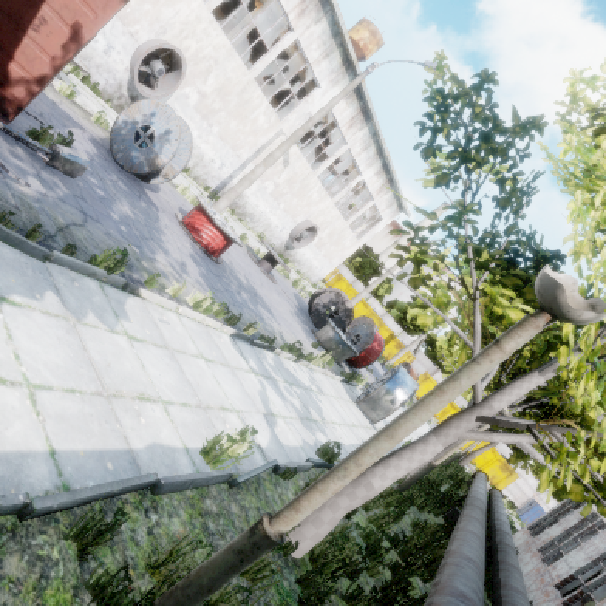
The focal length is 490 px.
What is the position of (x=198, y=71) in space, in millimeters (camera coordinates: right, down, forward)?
(-4382, -9709, 19682)

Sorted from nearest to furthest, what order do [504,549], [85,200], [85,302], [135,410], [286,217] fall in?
[135,410]
[85,302]
[85,200]
[504,549]
[286,217]

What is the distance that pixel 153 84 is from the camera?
18.5m

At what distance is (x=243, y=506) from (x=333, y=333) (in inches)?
616

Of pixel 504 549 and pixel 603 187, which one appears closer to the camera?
pixel 603 187

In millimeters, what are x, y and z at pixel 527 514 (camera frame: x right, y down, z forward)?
(18948, 17985, 47503)

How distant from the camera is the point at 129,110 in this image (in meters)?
12.5

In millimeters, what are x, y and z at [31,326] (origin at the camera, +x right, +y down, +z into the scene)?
(-2612, 230, 4462)

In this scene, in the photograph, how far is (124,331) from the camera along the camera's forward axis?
241 inches

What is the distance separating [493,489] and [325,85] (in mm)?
23227

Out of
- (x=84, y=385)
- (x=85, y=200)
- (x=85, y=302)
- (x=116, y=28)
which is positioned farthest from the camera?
(x=116, y=28)

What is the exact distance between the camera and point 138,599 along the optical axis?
3500 millimetres

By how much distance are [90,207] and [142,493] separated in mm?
5707

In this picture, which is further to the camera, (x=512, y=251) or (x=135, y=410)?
(x=512, y=251)

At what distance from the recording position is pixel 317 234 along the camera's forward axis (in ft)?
115

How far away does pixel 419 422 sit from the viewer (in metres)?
2.62

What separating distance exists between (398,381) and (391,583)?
384 inches

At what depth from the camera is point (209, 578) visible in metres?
2.94

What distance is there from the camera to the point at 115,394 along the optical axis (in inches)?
195

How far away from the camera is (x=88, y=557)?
334 centimetres

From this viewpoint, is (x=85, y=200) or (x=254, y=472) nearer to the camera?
(x=254, y=472)

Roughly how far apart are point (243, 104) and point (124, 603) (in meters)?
22.6

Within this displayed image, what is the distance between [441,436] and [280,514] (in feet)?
11.4
